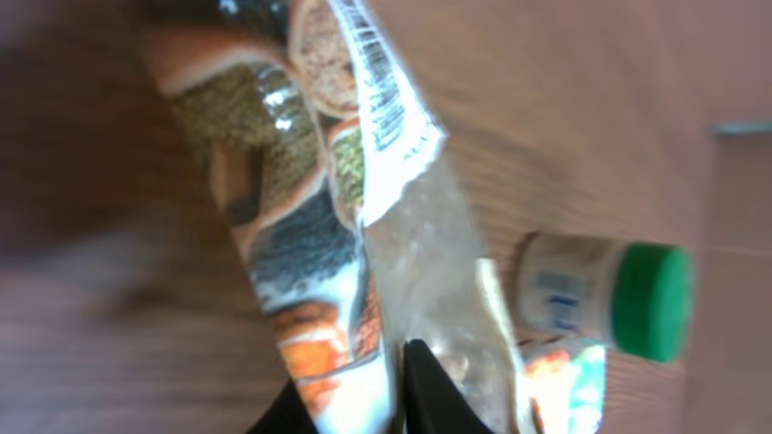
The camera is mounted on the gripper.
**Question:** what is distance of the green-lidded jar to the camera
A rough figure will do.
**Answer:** Approximately 21 centimeters.

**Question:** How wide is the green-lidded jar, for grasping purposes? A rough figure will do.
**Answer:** Approximately 6 centimeters.

